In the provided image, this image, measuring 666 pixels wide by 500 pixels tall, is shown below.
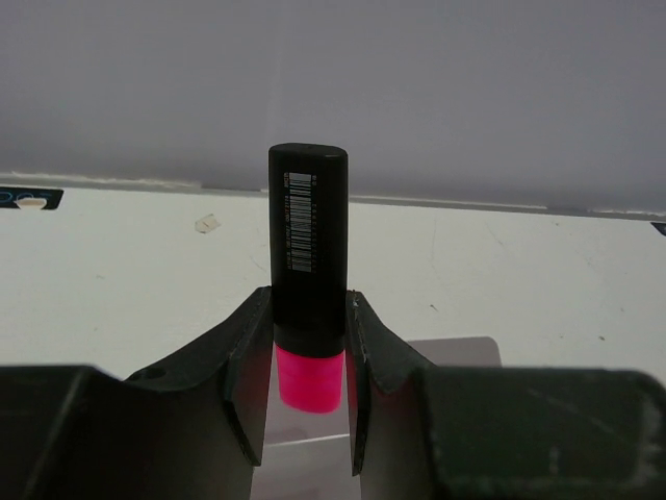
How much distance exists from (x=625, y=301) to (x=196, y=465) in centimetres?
61.0

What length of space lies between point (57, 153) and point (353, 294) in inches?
18.63

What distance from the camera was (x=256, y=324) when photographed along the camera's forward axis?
0.354 ft

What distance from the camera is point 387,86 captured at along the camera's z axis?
0.472 m

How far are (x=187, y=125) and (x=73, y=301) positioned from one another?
0.747 ft

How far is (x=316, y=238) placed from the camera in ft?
0.402

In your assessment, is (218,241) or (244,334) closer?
(244,334)

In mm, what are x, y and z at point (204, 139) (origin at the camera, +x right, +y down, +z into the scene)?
(-143, -136, 483)

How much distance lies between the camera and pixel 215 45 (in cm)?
40.7

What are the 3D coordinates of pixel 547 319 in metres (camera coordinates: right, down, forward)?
(0.257, 0.075, 0.468)

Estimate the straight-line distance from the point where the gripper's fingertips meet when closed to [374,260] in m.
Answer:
0.332

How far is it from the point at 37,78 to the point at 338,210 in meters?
0.435

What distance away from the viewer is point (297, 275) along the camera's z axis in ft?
0.423

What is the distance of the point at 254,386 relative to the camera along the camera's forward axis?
0.104 meters

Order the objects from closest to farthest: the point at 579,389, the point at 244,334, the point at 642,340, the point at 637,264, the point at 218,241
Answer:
the point at 579,389 → the point at 244,334 → the point at 218,241 → the point at 642,340 → the point at 637,264

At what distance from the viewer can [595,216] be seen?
2.218 feet

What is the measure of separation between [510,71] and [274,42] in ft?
0.923

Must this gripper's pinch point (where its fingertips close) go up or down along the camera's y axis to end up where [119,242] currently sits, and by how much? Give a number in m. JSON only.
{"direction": "up", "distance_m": 0.029}

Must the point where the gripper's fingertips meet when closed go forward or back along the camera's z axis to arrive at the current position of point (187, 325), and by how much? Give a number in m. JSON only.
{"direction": "forward", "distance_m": 0.219}

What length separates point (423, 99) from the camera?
19.41 inches

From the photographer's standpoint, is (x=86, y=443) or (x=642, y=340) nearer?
(x=86, y=443)

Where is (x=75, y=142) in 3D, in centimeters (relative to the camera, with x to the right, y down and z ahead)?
(-28.3, -12.7, 45.8)

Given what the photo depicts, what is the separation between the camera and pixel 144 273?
397mm

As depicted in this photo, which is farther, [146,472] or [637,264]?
[637,264]

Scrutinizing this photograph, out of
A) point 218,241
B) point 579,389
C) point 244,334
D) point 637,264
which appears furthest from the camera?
point 637,264

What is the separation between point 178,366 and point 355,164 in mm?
495

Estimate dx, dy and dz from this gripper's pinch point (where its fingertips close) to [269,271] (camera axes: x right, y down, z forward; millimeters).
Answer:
(-54, 2, 282)
